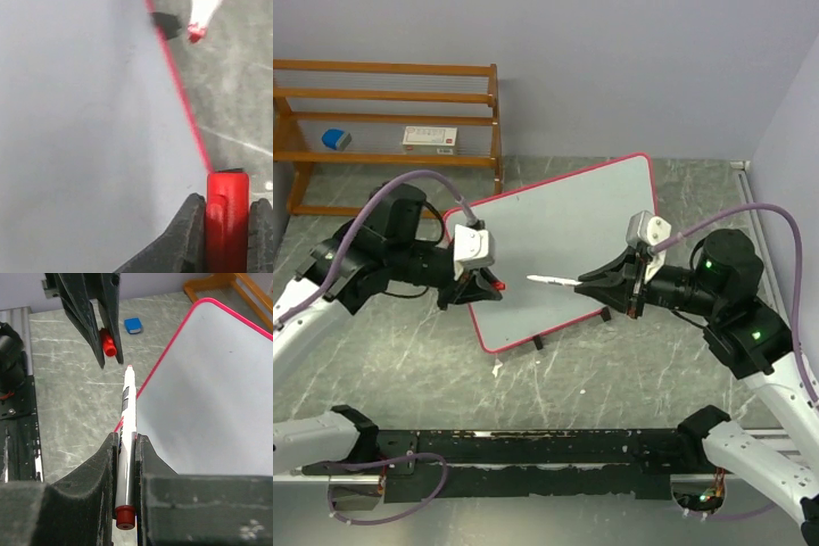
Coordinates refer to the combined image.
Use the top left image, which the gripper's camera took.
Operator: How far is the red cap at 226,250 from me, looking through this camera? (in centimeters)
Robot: 10.0 cm
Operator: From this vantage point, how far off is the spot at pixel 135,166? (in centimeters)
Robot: 34.5 cm
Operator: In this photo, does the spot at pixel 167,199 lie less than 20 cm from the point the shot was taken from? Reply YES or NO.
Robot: NO
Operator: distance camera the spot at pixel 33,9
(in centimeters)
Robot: 35.3 cm
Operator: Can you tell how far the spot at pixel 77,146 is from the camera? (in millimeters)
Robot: 319 mm
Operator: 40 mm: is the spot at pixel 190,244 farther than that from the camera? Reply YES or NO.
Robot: YES
